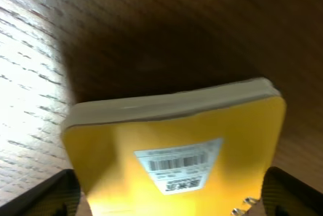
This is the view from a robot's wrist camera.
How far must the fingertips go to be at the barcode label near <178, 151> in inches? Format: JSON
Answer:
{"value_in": 0.8}
